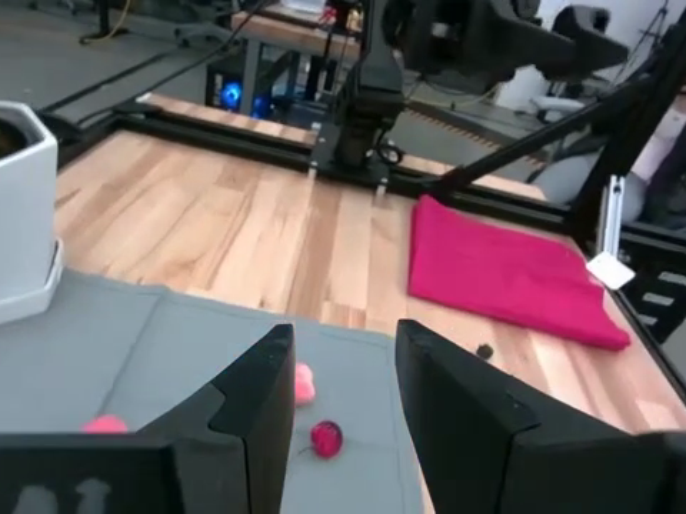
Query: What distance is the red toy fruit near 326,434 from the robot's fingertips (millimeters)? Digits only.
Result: 238
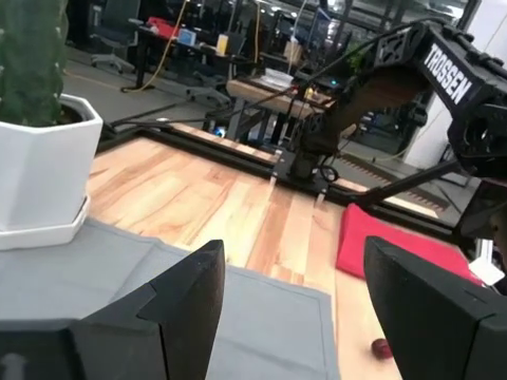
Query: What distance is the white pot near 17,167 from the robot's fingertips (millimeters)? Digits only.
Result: 307
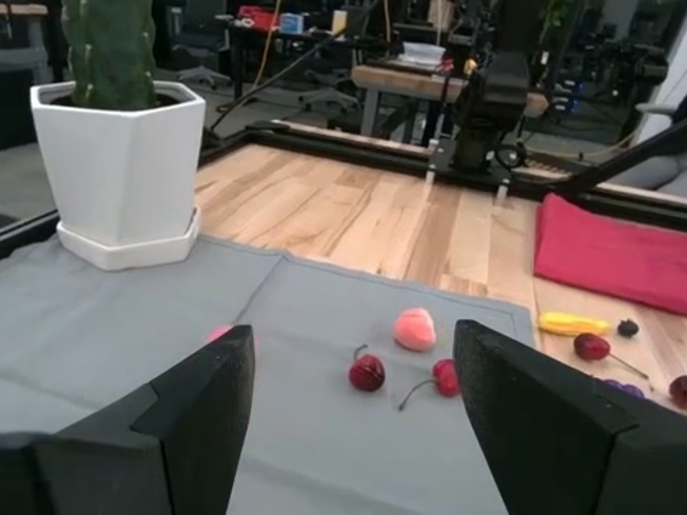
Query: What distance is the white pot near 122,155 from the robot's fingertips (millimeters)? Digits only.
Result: 303
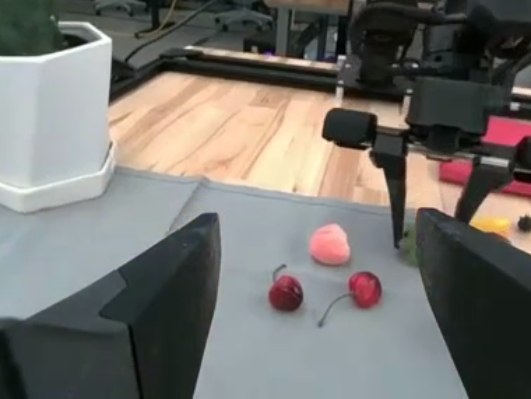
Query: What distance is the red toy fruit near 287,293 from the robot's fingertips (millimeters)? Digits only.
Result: 210
